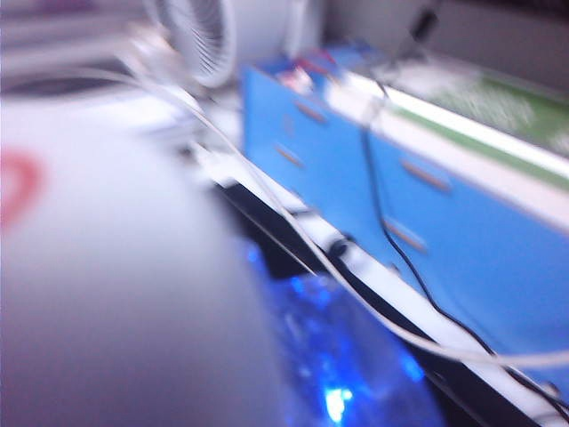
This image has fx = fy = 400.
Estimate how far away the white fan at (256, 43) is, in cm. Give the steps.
Real span ≈ 21.0 cm
Edges: (172, 43), (318, 43)
Apparent span = 318 − 172 = 146 px
Distance = focal length × real span ÷ apparent span = 400 × 21.0 ÷ 146 = 57.5 cm
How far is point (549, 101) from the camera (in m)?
0.373
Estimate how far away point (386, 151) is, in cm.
32.4
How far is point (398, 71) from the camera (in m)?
0.418
